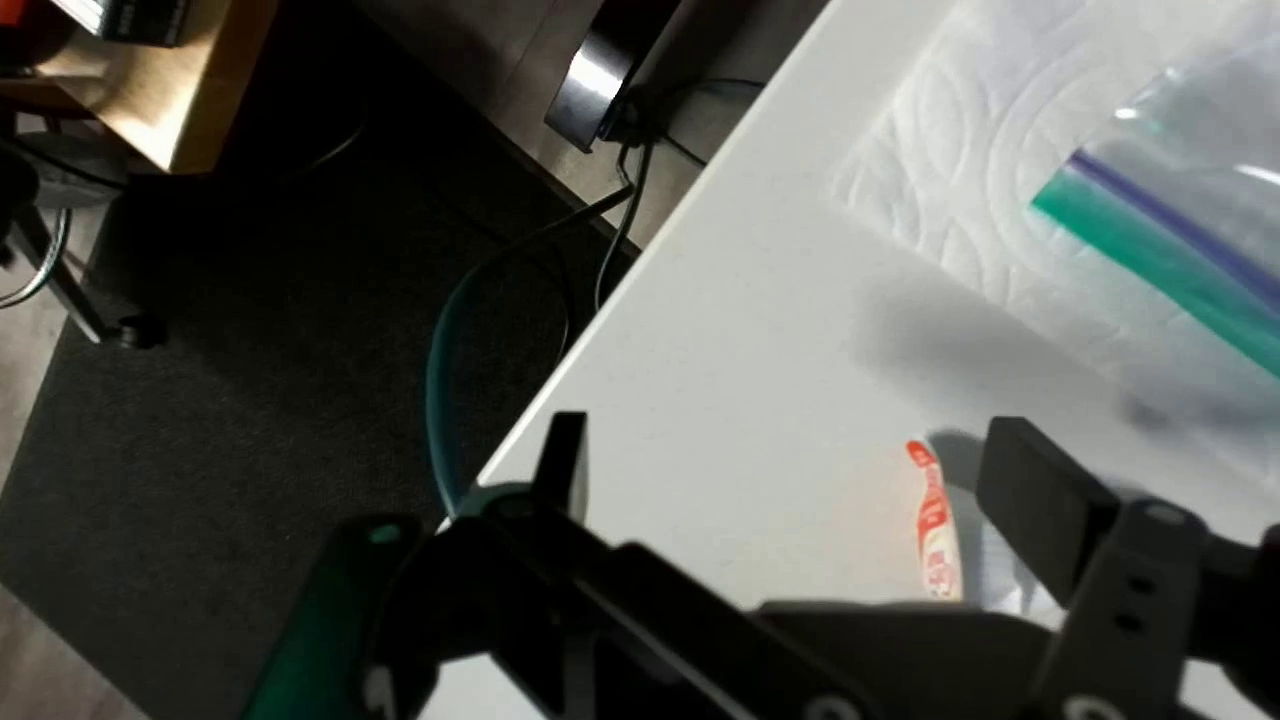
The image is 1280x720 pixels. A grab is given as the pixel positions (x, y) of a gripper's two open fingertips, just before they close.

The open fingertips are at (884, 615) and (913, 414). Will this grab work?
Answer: No

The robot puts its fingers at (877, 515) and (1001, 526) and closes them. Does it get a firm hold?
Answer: Yes

